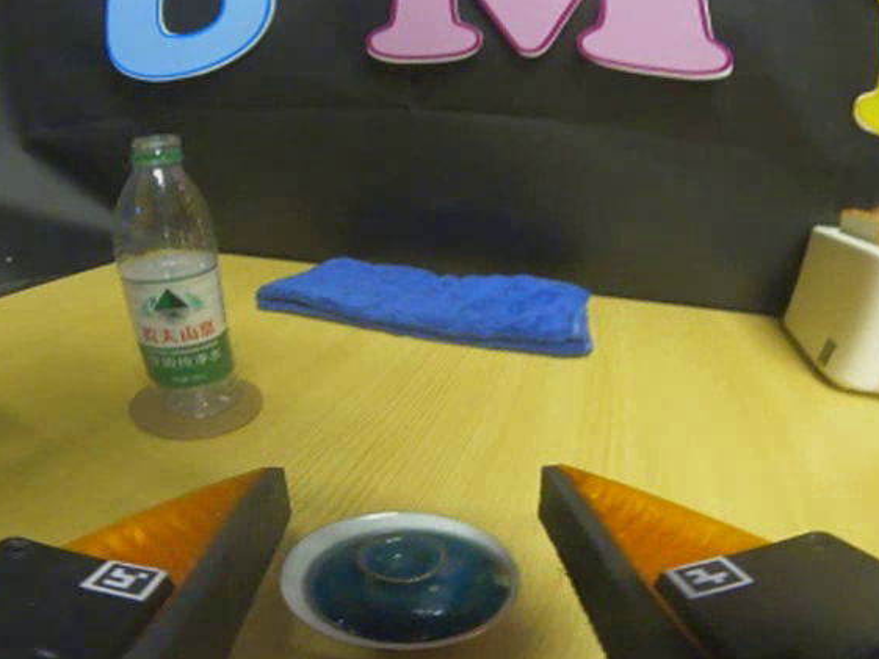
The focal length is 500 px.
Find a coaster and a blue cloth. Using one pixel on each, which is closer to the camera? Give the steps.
Coaster: pixel (163, 423), depth ≈ 33.1 cm
Blue cloth: pixel (517, 313), depth ≈ 51.4 cm
Comparison: 33.1 < 51.4
Closer to the camera: coaster
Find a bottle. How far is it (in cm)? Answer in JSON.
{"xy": [163, 235], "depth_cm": 27.7}
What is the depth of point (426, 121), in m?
0.563
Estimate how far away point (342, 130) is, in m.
0.595
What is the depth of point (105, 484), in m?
0.258
